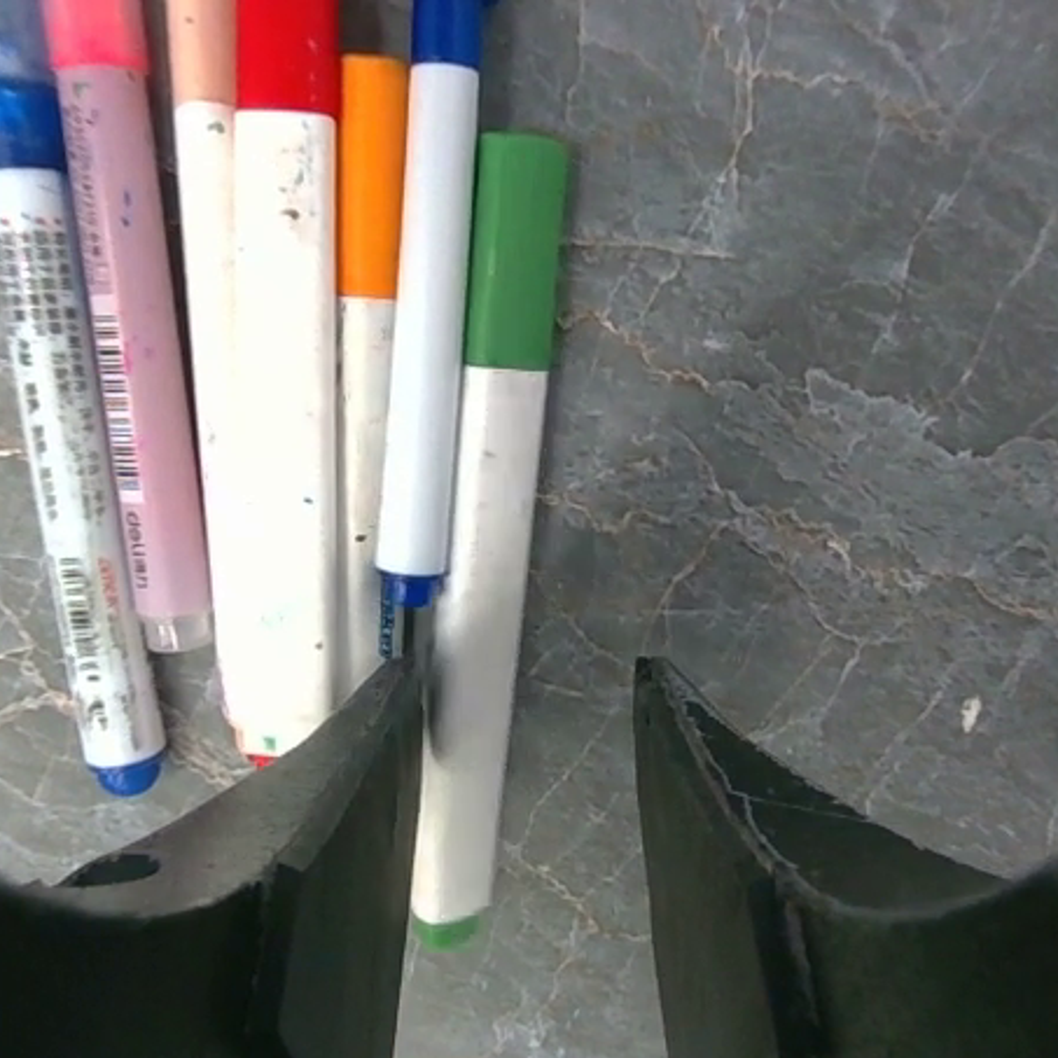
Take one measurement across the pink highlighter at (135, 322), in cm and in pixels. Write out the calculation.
Physical span ≈ 1.1 cm
Edges: (94, 329), (175, 317)
Apparent span = √((175 − 94)² + (329 − 317)²) = 82 px
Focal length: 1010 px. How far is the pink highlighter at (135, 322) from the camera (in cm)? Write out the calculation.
Distance from the camera = focal length × physical span / apparent span = 1010 × 1.1 / 82 = 13.5 cm
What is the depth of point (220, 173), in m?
0.13
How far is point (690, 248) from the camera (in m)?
0.14
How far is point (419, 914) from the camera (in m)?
0.16
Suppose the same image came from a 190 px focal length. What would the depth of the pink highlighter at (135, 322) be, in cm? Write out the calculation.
Distance from the camera = focal length × physical span / apparent span = 190 × 1.1 / 82 = 2.5 cm
